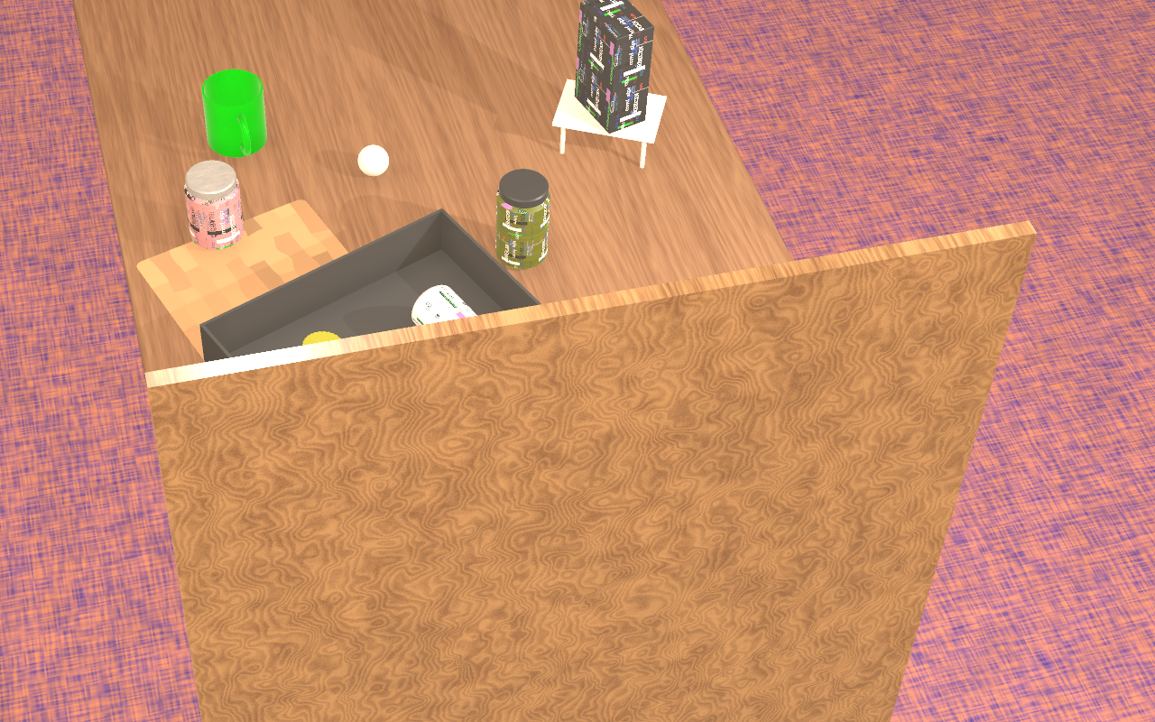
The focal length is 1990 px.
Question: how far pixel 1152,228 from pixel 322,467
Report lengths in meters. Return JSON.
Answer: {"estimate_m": 2.65}

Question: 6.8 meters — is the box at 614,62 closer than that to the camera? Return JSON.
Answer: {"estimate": true}

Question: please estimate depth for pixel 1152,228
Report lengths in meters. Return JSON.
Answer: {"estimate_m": 4.20}

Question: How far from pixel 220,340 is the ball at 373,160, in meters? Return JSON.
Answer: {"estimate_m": 0.40}

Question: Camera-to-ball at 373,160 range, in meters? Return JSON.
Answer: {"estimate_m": 2.84}

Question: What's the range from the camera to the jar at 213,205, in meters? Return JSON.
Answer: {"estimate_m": 2.68}

